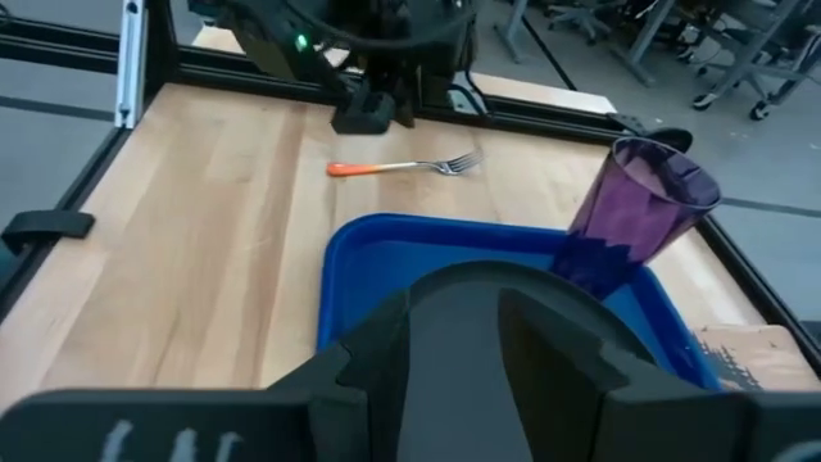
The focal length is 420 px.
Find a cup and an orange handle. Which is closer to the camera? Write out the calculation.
Cup: at (657, 212), depth ≈ 30.9 cm
Orange handle: at (338, 168), depth ≈ 47.6 cm
Depths: 30.9 < 47.6
Closer: cup
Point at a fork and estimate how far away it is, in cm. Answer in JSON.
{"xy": [452, 167], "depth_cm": 52.9}
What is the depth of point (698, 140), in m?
2.64
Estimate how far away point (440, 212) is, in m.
0.47
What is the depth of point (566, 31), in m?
3.50
